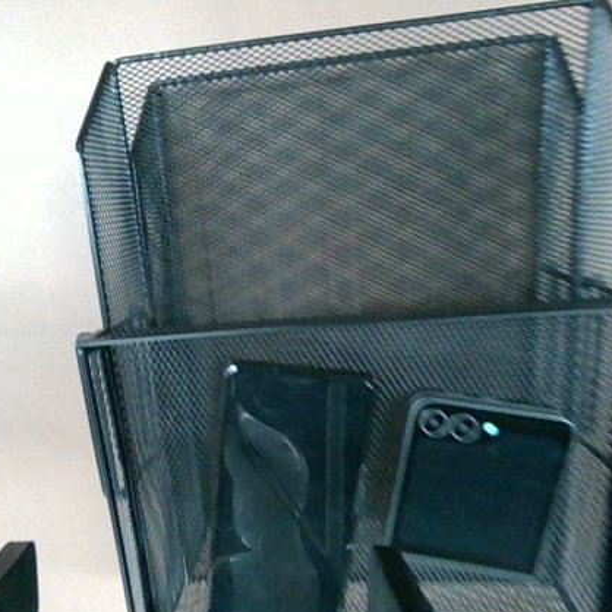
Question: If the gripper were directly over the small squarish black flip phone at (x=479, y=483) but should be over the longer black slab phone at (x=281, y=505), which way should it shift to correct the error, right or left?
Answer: left

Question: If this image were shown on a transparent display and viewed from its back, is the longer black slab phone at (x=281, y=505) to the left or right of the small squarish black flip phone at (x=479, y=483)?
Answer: right

